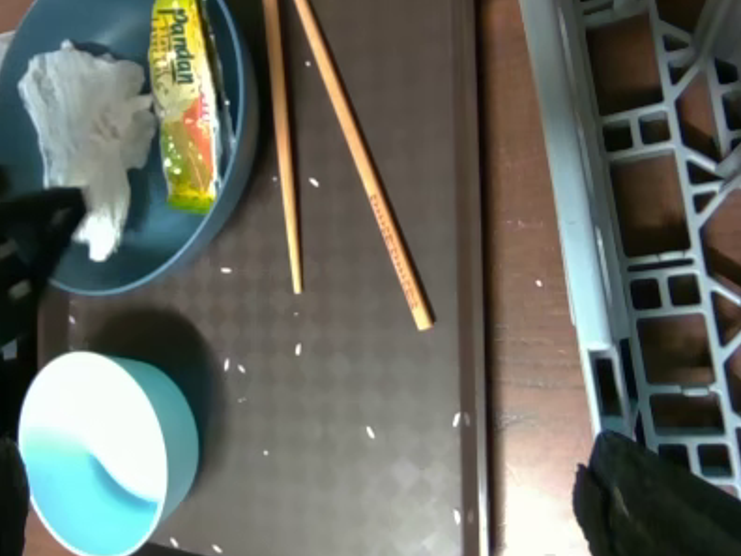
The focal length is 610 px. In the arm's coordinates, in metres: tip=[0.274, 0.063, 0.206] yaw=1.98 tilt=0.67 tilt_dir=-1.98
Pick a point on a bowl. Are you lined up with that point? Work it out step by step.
Bowl: pixel (105, 429)
Going straight down, the gripper lands at: (514, 359)
Gap right in the picture ≈ -0.256 m
Gap up in the picture ≈ -0.059 m
Picture right, in the arm's axes = (cos(yaw), sin(yaw)) = (cos(1.98), sin(1.98)) = (-0.398, 0.917)
Picture up, in the arm's axes = (-sin(yaw), cos(yaw)) = (-0.917, -0.398)
Move = gap right · picture right + gap up · picture up = -0.256 · (-0.398, 0.917) + (-0.059) · (-0.917, -0.398) = (0.156, -0.211) m
Goal = tip + move = (0.274, 0.063) + (0.156, -0.211) = (0.430, -0.148) m
Distance to move = √(0.156² + (-0.211)²) = 0.262 m
Lined up (within 0.02 m)? 0.262 ≥ 0.02, so no
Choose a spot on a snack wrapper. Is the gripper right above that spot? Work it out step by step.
Snack wrapper: pixel (180, 43)
Going straight down, the gripper lands at: (514, 359)
Gap right in the picture ≈ -0.166 m
Gap up in the picture ≈ 0.167 m
Picture right, in the arm's axes = (cos(yaw), sin(yaw)) = (cos(1.98), sin(1.98)) = (-0.398, 0.917)
Picture up, in the arm's axes = (-sin(yaw), cos(yaw)) = (-0.917, -0.398)
Move = gap right · picture right + gap up · picture up = -0.166 · (-0.398, 0.917) + 0.167 · (-0.917, -0.398) = (-0.087, -0.219) m
Goal = tip + move = (0.274, 0.063) + (-0.087, -0.219) = (0.187, -0.156) m
Distance to move = √((-0.087)² + (-0.219)²) = 0.236 m
Lined up (within 0.02 m)? 0.236 ≥ 0.02, so no
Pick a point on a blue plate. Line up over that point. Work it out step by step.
Blue plate: pixel (94, 6)
Going straight down, the gripper lands at: (514, 359)
Gap right in the picture ≈ -0.245 m
Gap up in the picture ≈ 0.211 m
Picture right, in the arm's axes = (cos(yaw), sin(yaw)) = (cos(1.98), sin(1.98)) = (-0.398, 0.917)
Picture up, in the arm's axes = (-sin(yaw), cos(yaw)) = (-0.917, -0.398)
Move = gap right · picture right + gap up · picture up = -0.245 · (-0.398, 0.917) + 0.211 · (-0.917, -0.398) = (-0.096, -0.309) m
Goal = tip + move = (0.274, 0.063) + (-0.096, -0.309) = (0.178, -0.246) m
Distance to move = √((-0.096)² + (-0.309)²) = 0.324 m
Already lined up (within 0.02 m)? 0.324 ≥ 0.02, so no
